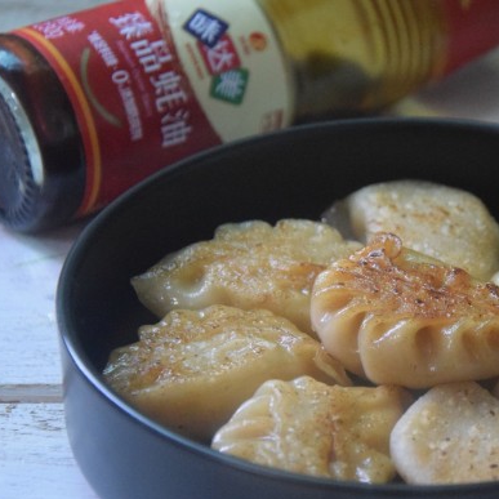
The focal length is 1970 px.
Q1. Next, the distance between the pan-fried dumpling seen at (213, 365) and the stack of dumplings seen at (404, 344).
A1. Roughly 60 mm

